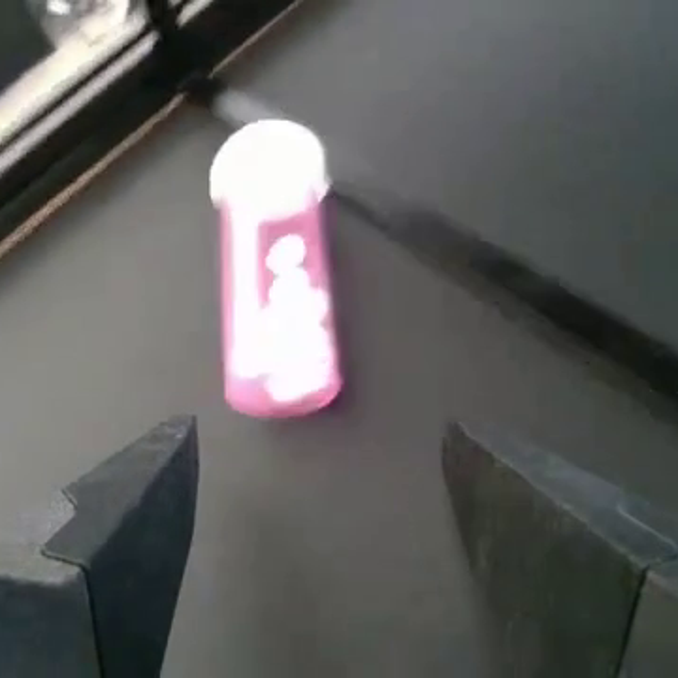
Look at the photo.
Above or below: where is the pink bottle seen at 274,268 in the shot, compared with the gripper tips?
above
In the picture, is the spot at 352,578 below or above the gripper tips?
below
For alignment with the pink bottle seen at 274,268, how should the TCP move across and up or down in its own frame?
8 mm left, 26 mm up
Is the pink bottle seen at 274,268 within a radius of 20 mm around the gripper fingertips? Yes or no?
no
